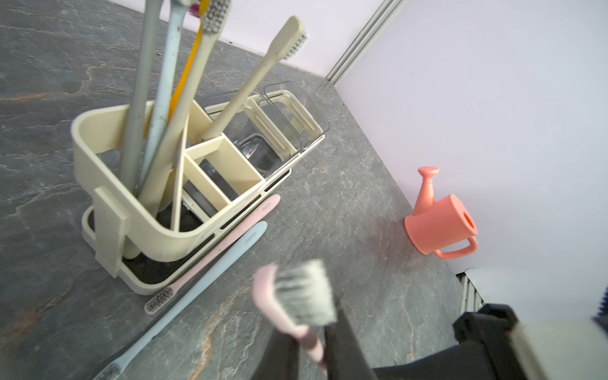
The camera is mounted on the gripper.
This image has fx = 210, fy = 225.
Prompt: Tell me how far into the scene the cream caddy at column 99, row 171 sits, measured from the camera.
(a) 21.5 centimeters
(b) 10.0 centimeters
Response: (b) 10.0 centimeters

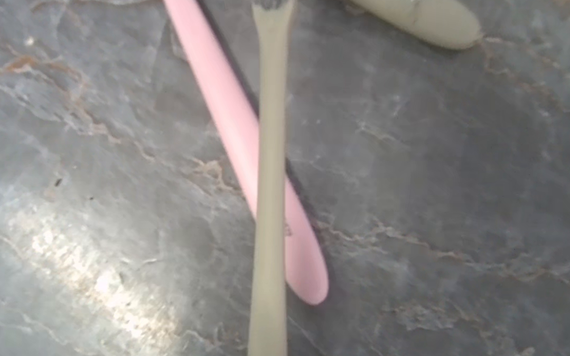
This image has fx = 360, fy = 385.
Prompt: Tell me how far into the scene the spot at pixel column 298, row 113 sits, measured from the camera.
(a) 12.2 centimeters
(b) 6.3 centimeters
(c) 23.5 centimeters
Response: (a) 12.2 centimeters

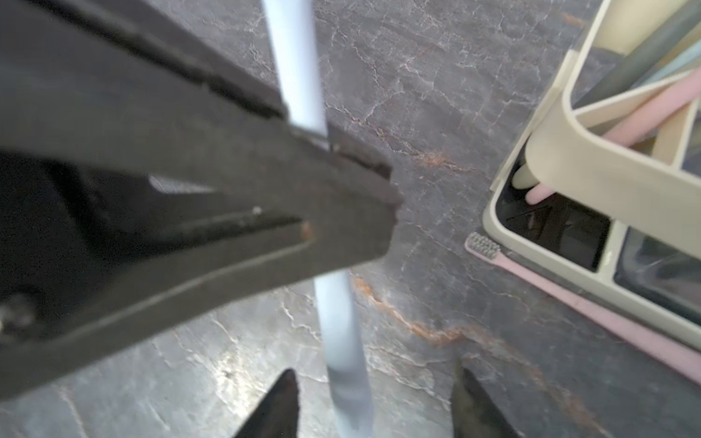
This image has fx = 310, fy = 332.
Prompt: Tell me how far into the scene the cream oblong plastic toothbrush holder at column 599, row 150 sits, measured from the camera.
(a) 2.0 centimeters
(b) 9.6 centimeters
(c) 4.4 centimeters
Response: (b) 9.6 centimeters

